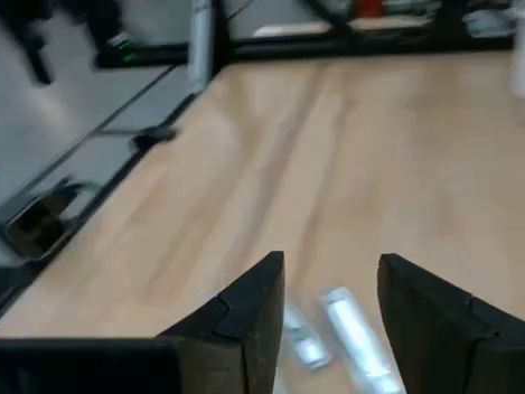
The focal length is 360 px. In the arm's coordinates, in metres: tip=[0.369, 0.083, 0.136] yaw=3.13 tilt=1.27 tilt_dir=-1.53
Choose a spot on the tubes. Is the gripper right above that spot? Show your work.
Tubes: pixel (346, 327)
Where the gripper would land: below the image
Offset right in the image ≈ 0.002 m
Offset up in the image ≈ 0.056 m
Image right, in the arm's axes = (cos(yaw), sin(yaw)) = (cos(3.13), sin(3.13)) = (-1.000, 0.012)
Image up, in the arm's axes = (-sin(yaw), cos(yaw)) = (-0.012, -1.000)
Move = offset right × image right + offset up × image up = 0.002 × (-1.000, 0.012) + 0.056 × (-0.012, -1.000) = (-0.003, -0.056) m
New position = tip + move = (0.369, 0.083) + (-0.003, -0.056) = (0.366, 0.027) m
Distance to move = √((-0.003)² + (-0.056)²) = 0.056 m
Lined up (within 0.02 m)? 0.056 ≥ 0.02, so no
